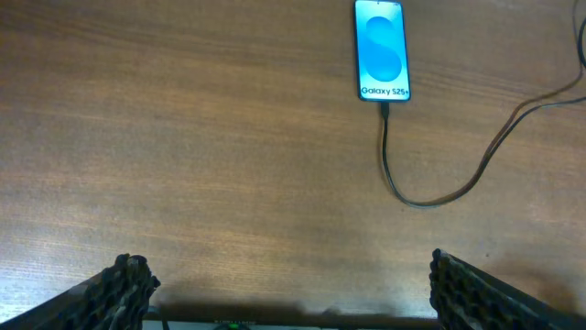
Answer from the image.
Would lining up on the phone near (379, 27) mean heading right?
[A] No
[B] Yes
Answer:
B
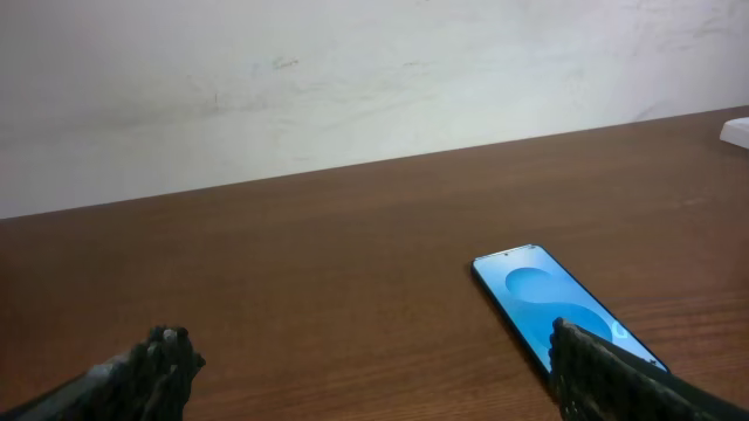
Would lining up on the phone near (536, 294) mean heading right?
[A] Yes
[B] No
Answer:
A
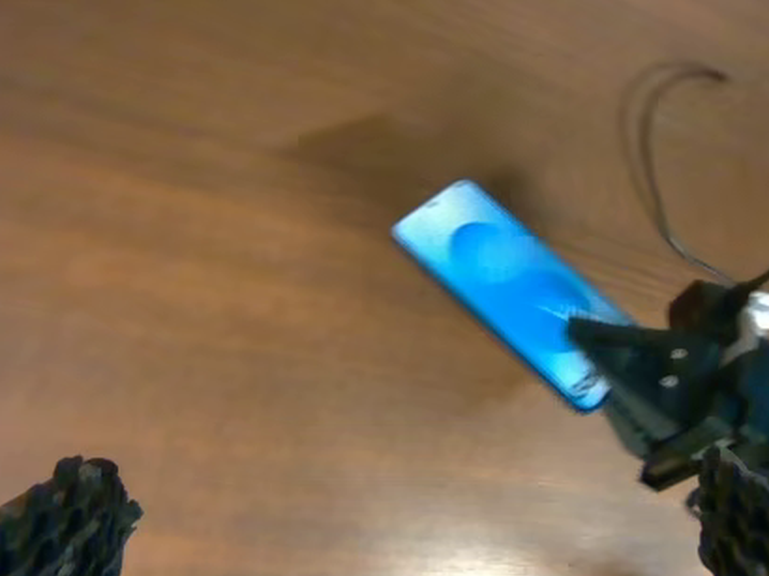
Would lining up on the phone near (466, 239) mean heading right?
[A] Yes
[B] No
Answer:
A
